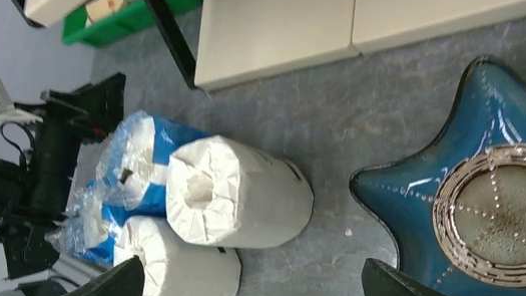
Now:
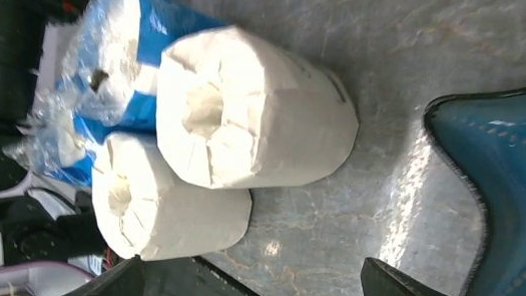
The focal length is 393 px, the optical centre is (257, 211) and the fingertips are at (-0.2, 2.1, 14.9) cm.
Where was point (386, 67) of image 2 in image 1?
[327, 156]
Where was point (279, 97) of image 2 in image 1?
[250, 177]
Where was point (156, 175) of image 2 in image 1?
[165, 242]
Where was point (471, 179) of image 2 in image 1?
[387, 225]
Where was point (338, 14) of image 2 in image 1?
[292, 123]
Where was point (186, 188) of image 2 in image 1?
[188, 251]
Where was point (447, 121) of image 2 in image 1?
[366, 186]
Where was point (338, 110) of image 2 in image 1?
[295, 186]
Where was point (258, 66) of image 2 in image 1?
[235, 158]
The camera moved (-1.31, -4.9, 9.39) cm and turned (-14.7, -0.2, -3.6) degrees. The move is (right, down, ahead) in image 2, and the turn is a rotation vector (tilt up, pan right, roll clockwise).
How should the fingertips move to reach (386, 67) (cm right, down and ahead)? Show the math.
In image 1: (327, 156)
Lens distortion: small
Without the rotation = (327, 156) rotated by (14.7, 0.2, 3.6) degrees = (340, 52)
Shift in x = 340 - 386 = -46 px
Pixels from centre = 340 - 257 = 83 px
Depth = (focal length * move right - pixels from centre * move ahead) / shift = (393 * (-1.31) - 83 * 9.39) / (-46) = (-514.83 - 779.37) / (-46) = -1294.2 / (-46) = 28.1 cm
Right of the camera = (x - centre x) * depth / focal length = (386 - 257) * 28.1 / 393 = 9.2 cm
Down from the camera = (y - centre y) * depth / focal length = (67 - 211) * 28.1 / 393 = -10.3 cm
From the fingertips = (right, down, depth) - fingertips = (9.2, -10.3, 28.1) - (-0.2, 2.1, 14.9) = (9.4, -12.4, 13.2) cm
Would closing now pinch that exact spot? no
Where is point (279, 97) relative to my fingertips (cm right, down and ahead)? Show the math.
In image 1: (250, 177)
Lens distortion: small
Without the rotation = (250, 177) rotated by (14.7, 0.2, 3.6) degrees = (257, 70)
Shift in y = 70 - 97 = -27 px
Pixels from centre = 70 - 211 = -141 px
Depth = (focal length * move down - pixels from centre * move ahead) / shift = (393 * (-4.9) - (-141) * 9.39) / (-27) = (-1925.7 - (-1323.99)) / (-27) = -601.71 / (-27) = 22.3 cm
Right of the camera = (x - centre x) * depth / focal length = (279 - 257) * 22.3 / 393 = 1.2 cm
Down from the camera = (y - centre y) * depth / focal length = (97 - 211) * 22.3 / 393 = -6.5 cm
From the fingertips = (right, down, depth) - fingertips = (1.2, -6.5, 22.3) - (-0.2, 2.1, 14.9) = (1.4, -8.6, 7.4) cm
Would closing now pinch that exact spot? no
